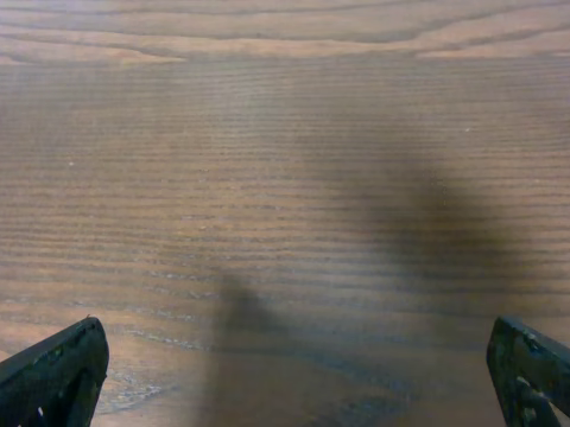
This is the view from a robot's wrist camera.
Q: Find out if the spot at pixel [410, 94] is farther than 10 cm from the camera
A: Yes.
